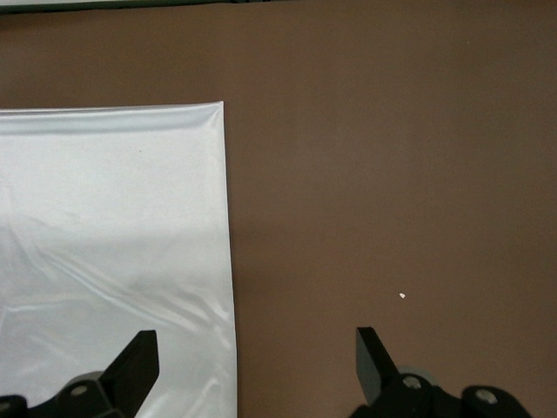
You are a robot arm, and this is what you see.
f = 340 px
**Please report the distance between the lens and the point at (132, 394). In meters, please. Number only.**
0.123

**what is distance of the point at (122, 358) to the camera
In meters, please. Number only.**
0.123

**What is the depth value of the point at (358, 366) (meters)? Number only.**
0.146

